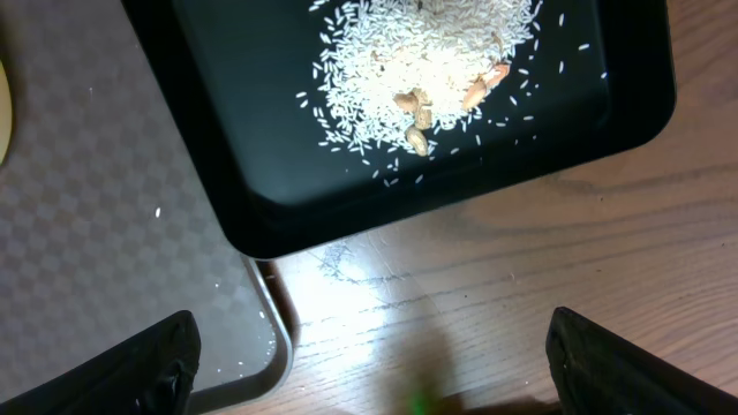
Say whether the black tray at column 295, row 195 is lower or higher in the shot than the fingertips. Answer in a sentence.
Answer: In the shot, the black tray at column 295, row 195 appears higher than the fingertips.
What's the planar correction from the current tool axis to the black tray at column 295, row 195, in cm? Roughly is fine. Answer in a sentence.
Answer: It's 5cm to the left and 3cm down in the gripper's frame.
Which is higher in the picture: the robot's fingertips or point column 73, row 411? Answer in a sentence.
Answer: The robot's fingertips are higher in the picture.
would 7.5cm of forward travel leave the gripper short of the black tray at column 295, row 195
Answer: Yes
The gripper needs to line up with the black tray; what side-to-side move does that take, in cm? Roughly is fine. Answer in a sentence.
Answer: Measured sideways from the fingers, the position of the black tray is 5cm to the left.
